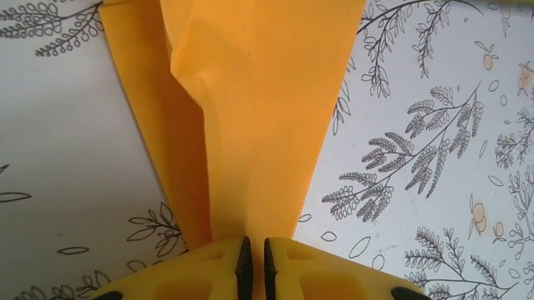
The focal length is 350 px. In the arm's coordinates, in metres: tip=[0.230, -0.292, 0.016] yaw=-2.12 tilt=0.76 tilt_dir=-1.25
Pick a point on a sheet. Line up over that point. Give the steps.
Sheet: pixel (65, 213)
Going straight down, the gripper lands at: (250, 250)
Gap right in the image ≈ -0.046 m
Gap up in the image ≈ 0.014 m
Image right, in the arm's axes = (cos(yaw), sin(yaw)) = (cos(-2.12), sin(-2.12)) = (-0.522, -0.853)
Image up, in the arm's axes = (-sin(yaw), cos(yaw)) = (0.853, -0.522)
Move = gap right · image right + gap up · image up = -0.046 · (-0.522, -0.853) + 0.014 · (0.853, -0.522) = (0.036, 0.032) m
Goal = tip + move = (0.230, -0.292) + (0.036, 0.032) = (0.266, -0.260) m
Distance to move = √(0.036² + 0.032²) = 0.048 m
Lined up before the move (within 0.02 m)? 0.048 ≥ 0.02, so no
